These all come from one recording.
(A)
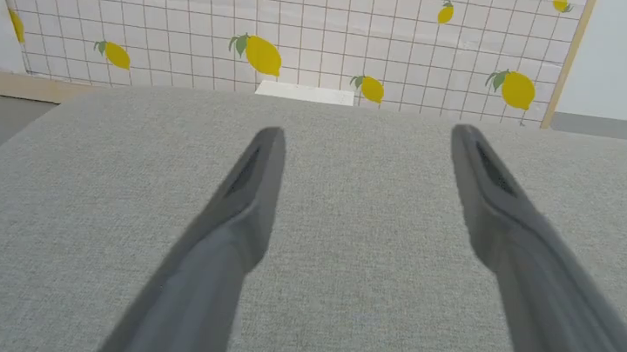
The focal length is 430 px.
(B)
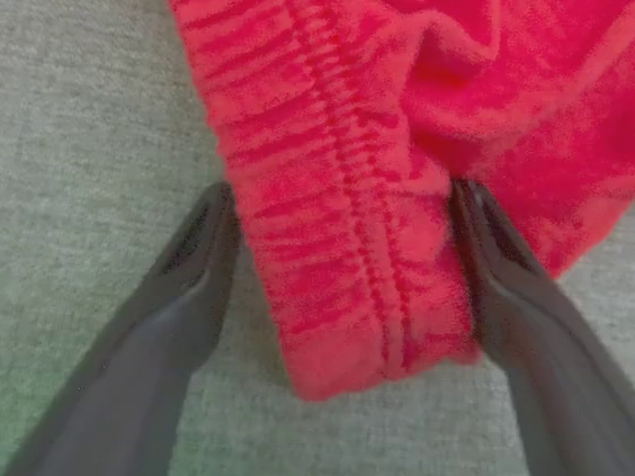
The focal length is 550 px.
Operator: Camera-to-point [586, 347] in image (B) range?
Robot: 0.071 m
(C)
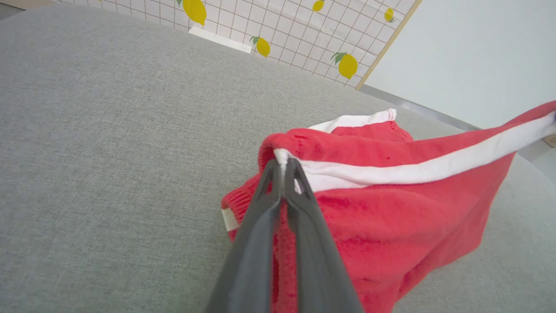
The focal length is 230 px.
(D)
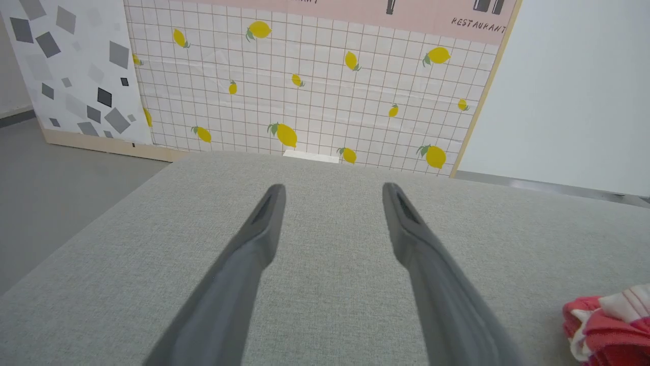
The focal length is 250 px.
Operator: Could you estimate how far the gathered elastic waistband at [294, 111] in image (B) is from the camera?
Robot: 0.081 m
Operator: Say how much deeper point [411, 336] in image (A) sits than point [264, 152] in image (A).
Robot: 0.138 m
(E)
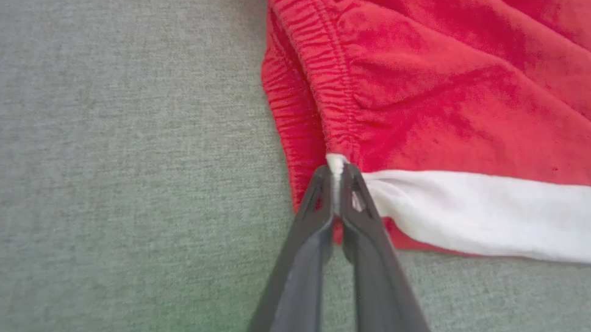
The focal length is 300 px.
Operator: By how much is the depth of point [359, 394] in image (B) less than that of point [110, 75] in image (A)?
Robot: 0.919 m
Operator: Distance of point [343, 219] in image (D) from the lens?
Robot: 0.311 m
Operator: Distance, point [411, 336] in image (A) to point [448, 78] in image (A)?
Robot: 0.786 m
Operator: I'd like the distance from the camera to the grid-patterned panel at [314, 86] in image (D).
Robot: 0.868 m
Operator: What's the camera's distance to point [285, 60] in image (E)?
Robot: 0.129 m
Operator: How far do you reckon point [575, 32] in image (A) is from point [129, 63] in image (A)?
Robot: 0.997 m
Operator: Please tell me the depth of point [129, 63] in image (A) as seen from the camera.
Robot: 0.991 m
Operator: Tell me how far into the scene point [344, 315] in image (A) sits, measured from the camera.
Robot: 0.245 m
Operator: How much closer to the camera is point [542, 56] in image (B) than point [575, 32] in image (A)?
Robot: 0.719 m
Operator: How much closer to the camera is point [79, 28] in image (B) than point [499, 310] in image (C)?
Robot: 0.112 m
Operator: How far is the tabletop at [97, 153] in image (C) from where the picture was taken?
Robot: 0.163 m
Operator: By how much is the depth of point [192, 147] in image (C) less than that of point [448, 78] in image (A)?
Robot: 0.722 m
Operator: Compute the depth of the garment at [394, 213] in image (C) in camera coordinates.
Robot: 0.144 m
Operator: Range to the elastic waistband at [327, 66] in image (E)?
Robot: 0.120 m
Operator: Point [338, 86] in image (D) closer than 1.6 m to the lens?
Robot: yes
